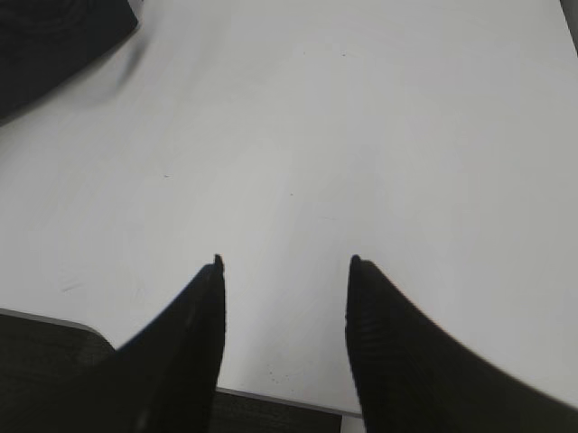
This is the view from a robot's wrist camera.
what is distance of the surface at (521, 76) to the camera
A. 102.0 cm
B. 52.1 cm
B
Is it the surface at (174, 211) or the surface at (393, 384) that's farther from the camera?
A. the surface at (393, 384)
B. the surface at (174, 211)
B
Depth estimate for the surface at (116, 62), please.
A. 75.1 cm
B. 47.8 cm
B
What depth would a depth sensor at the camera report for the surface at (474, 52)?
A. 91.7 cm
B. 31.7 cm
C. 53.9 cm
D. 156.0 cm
C
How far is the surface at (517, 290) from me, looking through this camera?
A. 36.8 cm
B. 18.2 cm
A
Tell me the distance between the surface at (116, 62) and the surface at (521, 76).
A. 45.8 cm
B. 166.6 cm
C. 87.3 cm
A
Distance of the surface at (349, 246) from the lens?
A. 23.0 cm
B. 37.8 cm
B
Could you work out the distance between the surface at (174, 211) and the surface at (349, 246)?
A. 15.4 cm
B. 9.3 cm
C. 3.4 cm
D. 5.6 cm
A
